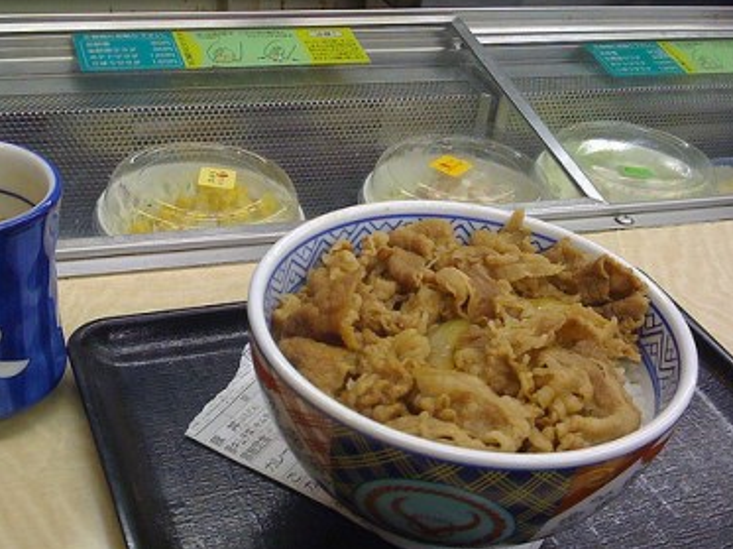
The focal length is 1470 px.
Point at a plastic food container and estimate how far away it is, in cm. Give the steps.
Pixel: (195, 191)
Edges: (99, 197), (293, 187)
Apparent size = √((293 - 99)² + (197 - 187)²) = 194 px
True size ≈ 10.6 cm
Distance from the camera = focal length × true size / apparent size = 1470 × 10.6 / 194 = 80.3 cm
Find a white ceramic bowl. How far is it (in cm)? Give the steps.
Pixel: (441, 469)
Edges: (252, 347), (637, 469)
Apparent size = √((637 - 252)² + (469 - 347)²) = 404 px
True size ≈ 13.3 cm
Distance from the camera = focal length × true size / apparent size = 1470 × 13.3 / 404 = 48.4 cm
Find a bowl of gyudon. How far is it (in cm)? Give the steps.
Pixel: (464, 366)
Edges: (252, 323), (680, 414)
Apparent size = √((680 - 252)² + (414 - 323)²) = 438 px
True size ≈ 15.1 cm
Distance from the camera = focal length × true size / apparent size = 1470 × 15.1 / 438 = 50.7 cm
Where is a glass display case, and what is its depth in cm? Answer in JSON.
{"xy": [380, 103], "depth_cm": 91.0}
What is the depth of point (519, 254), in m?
0.55
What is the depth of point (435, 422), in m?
0.48
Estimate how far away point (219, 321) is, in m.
0.64
